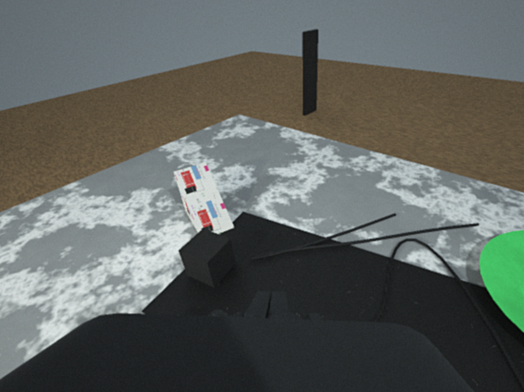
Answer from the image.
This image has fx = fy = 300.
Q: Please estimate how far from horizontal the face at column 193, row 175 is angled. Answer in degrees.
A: 41
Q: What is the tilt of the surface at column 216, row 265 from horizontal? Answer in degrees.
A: 90
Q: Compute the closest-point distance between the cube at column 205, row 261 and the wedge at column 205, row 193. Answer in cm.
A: 3
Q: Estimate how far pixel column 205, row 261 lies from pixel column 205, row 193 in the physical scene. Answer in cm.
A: 16
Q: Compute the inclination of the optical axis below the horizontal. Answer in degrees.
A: 35
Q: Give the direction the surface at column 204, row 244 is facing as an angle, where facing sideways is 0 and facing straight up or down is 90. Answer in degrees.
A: 90
